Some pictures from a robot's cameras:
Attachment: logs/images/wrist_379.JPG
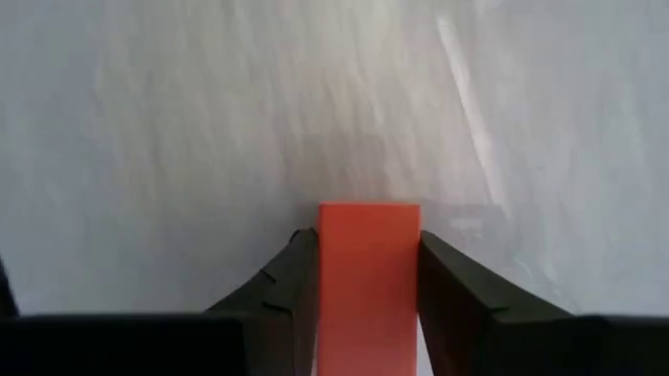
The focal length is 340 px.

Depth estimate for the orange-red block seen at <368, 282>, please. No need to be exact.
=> About 9 centimeters.
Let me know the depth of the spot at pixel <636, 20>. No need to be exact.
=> 11 centimeters from the camera.
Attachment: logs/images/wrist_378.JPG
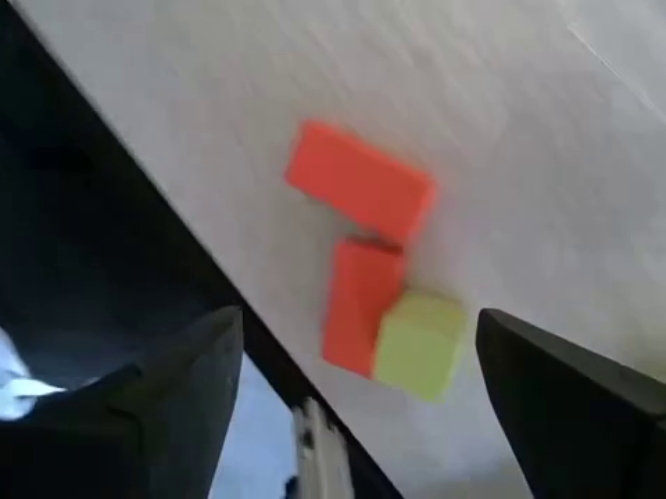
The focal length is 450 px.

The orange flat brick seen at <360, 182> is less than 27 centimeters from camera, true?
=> Yes.
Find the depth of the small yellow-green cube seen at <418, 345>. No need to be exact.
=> That's 18 centimeters.
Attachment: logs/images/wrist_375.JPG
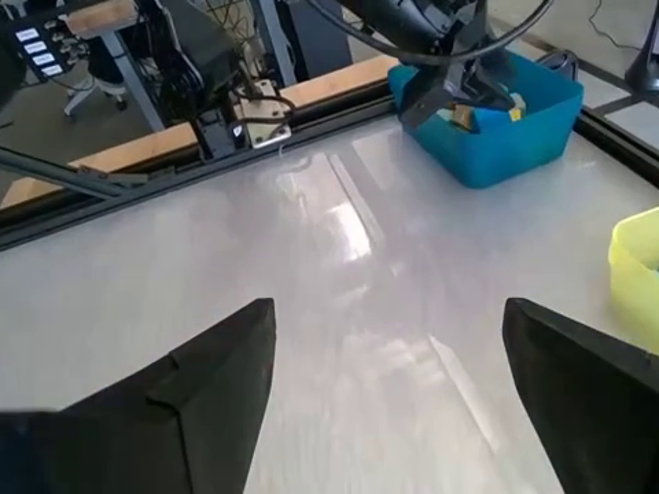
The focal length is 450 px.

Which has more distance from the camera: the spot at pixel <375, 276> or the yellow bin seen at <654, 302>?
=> The spot at pixel <375, 276> lies farther out.
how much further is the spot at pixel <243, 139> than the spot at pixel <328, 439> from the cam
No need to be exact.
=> Looks like 27 centimeters.
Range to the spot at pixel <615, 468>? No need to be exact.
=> It's about 7 centimeters away.
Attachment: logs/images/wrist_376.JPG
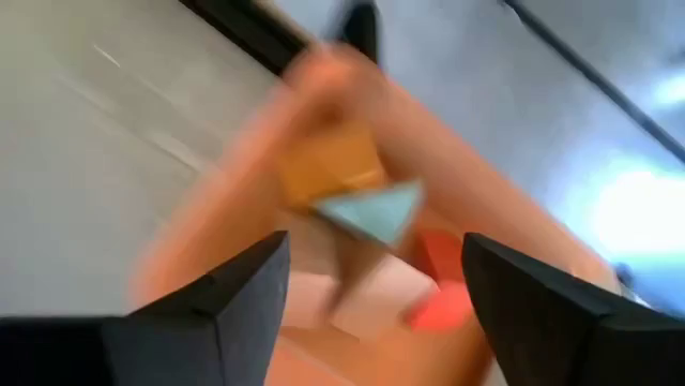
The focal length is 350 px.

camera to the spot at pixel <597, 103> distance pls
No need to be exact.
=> The camera is 147 centimeters from the spot at pixel <597, 103>.
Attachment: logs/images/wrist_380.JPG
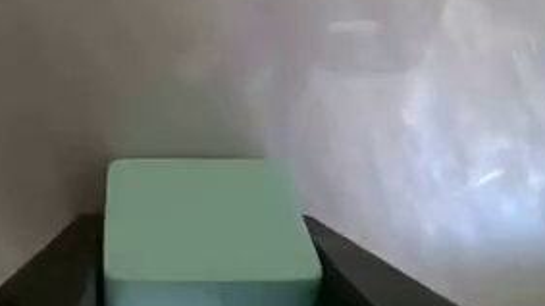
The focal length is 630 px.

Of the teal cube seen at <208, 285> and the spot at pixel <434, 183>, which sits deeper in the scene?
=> The spot at pixel <434, 183>.
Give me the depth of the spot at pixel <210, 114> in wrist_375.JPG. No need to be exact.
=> Estimated at 52 centimeters.
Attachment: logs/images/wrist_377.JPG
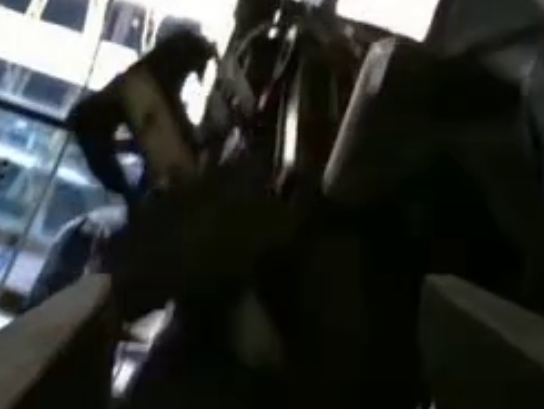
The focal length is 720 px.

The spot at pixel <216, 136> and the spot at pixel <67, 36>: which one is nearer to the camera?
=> The spot at pixel <216, 136> sits closer.
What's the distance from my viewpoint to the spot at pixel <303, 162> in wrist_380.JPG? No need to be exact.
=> The camera is 11 centimeters from the spot at pixel <303, 162> in wrist_380.JPG.
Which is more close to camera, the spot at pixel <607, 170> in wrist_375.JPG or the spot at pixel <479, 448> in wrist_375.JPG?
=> Should be the spot at pixel <479, 448> in wrist_375.JPG.
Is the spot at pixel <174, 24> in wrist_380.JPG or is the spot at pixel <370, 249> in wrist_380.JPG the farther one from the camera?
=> The spot at pixel <370, 249> in wrist_380.JPG is more distant.
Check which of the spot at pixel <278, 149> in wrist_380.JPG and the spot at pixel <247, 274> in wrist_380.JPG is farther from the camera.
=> The spot at pixel <278, 149> in wrist_380.JPG sits farther back.
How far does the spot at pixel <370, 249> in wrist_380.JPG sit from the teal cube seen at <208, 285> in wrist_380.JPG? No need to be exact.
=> It's about 5 centimeters.
